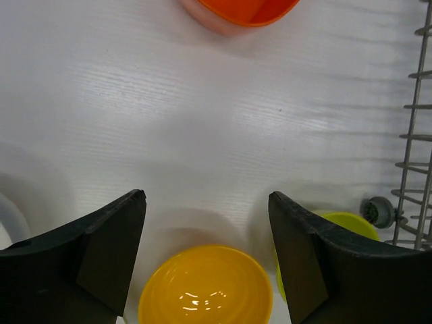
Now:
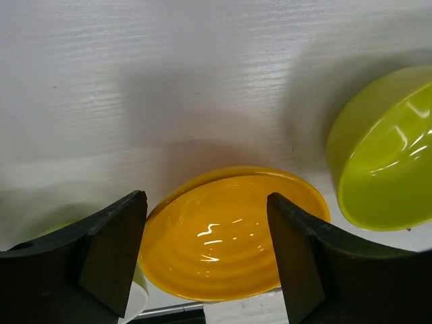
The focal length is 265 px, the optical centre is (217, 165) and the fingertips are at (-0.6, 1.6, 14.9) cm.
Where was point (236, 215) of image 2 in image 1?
[211, 289]
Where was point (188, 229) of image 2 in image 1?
[172, 293]
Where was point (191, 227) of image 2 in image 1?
[174, 292]
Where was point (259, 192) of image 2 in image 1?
[230, 272]
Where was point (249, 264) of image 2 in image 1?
out of view
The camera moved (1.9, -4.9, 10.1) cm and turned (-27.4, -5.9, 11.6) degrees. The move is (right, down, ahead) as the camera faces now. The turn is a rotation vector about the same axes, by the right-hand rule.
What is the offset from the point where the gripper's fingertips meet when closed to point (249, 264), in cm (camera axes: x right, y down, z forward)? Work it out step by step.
Match in image 1: out of view, so can't triangulate
Depth by eye: about 21.6 cm
Right of the camera = (x - centre x) * depth / focal length = (249 - 217) * 21.6 / 265 = 2.6 cm
Down from the camera = (y - centre y) * depth / focal length = (264 - 165) * 21.6 / 265 = 8.1 cm
Offset = (right, down, depth) - fingertips = (2.6, 8.1, 21.6) - (-0.6, 1.6, 14.9) = (3.2, 6.5, 6.7) cm
Would closing now pinch that exact spot? no
